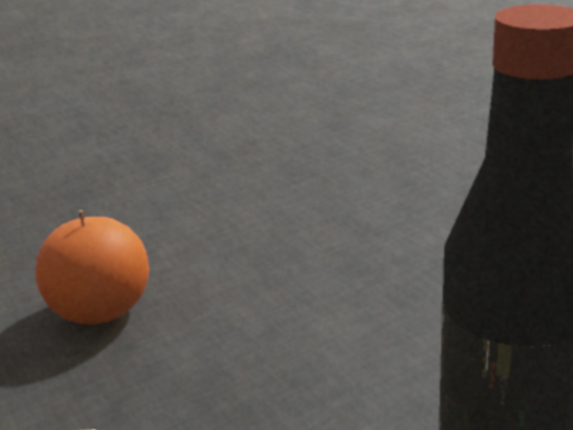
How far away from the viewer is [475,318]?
12.48 inches

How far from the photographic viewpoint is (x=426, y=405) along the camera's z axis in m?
0.456

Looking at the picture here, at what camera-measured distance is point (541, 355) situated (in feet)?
1.030

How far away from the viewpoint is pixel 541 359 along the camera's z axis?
315 mm

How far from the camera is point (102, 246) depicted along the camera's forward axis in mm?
513

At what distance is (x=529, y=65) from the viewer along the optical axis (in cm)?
27.7
